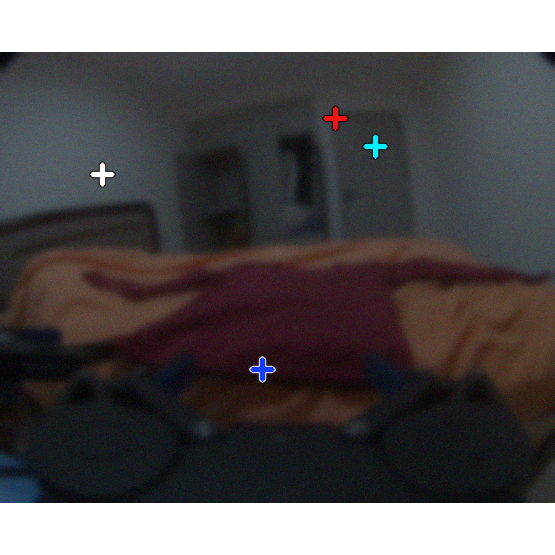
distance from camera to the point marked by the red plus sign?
2.60 metres from the camera.
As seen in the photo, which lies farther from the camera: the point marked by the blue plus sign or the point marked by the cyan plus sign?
The point marked by the cyan plus sign lies farther out.
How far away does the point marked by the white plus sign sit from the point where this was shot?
The camera is 1.79 metres from the point marked by the white plus sign.
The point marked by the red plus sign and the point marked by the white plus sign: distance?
approx 2.66 metres
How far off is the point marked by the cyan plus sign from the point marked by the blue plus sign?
I'd say 3.17 metres.
